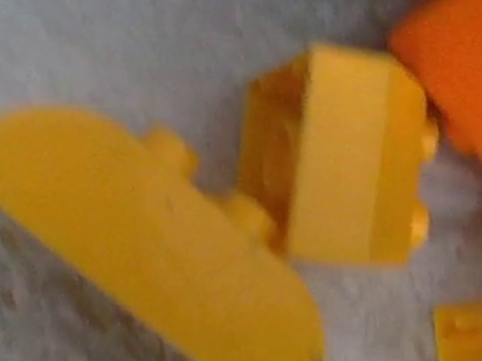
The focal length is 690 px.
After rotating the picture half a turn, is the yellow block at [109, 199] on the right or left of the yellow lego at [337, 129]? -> right
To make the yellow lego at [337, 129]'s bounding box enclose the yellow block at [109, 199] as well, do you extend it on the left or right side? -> left
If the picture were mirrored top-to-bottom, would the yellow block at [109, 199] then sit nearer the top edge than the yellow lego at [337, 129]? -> yes
